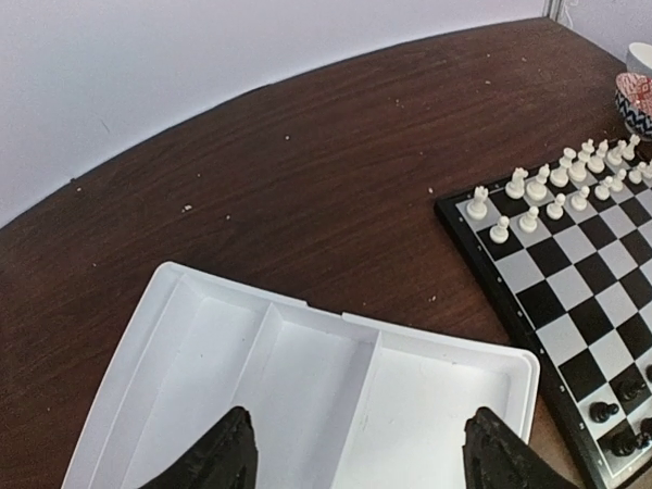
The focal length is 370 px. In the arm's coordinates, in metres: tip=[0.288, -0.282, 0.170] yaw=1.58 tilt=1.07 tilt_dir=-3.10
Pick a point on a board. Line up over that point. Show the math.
Board: at (591, 290)
Where the gripper would land: (374, 455)
Gap right in the image ≈ 0.179 m
Gap up in the image ≈ 0.105 m
Image right, in the arm's axes = (cos(yaw), sin(yaw)) = (cos(1.58), sin(1.58)) = (-0.009, 1.000)
Image up, in the arm's axes = (-sin(yaw), cos(yaw)) = (-1.000, -0.009)
Move = gap right × image right + gap up × image up = 0.179 × (-0.009, 1.000) + 0.105 × (-1.000, -0.009) = (-0.107, 0.178) m
Goal = tip + move = (0.288, -0.282) + (-0.107, 0.178) = (0.181, -0.104) m
Distance to move = √((-0.107)² + 0.178²) = 0.208 m
Lined up already (within 0.02 m)? 0.208 ≥ 0.02, so no
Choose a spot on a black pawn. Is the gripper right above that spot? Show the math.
Black pawn: at (601, 412)
Where the gripper would land: (374, 455)
Gap right in the image ≈ 0.157 m
Gap up in the image ≈ 0.009 m
Image right, in the arm's axes = (cos(yaw), sin(yaw)) = (cos(1.58), sin(1.58)) = (-0.009, 1.000)
Image up, in the arm's axes = (-sin(yaw), cos(yaw)) = (-1.000, -0.009)
Move = gap right × image right + gap up × image up = 0.157 × (-0.009, 1.000) + 0.009 × (-1.000, -0.009) = (-0.010, 0.157) m
Goal = tip + move = (0.288, -0.282) + (-0.010, 0.157) = (0.278, -0.125) m
Distance to move = √((-0.010)² + 0.157²) = 0.157 m
Lined up (within 0.02 m)? 0.157 ≥ 0.02, so no
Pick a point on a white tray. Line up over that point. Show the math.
White tray: at (186, 363)
Where the gripper would land: (374, 455)
Gap right in the image ≈ -0.150 m
Gap up in the image ≈ 0.062 m
Image right, in the arm's axes = (cos(yaw), sin(yaw)) = (cos(1.58), sin(1.58)) = (-0.009, 1.000)
Image up, in the arm's axes = (-sin(yaw), cos(yaw)) = (-1.000, -0.009)
Move = gap right × image right + gap up × image up = -0.150 × (-0.009, 1.000) + 0.062 × (-1.000, -0.009) = (-0.061, -0.151) m
Goal = tip + move = (0.288, -0.282) + (-0.061, -0.151) = (0.227, -0.433) m
Distance to move = √((-0.061)² + (-0.151)²) = 0.163 m
Lined up already (within 0.02 m)? 0.163 ≥ 0.02, so no
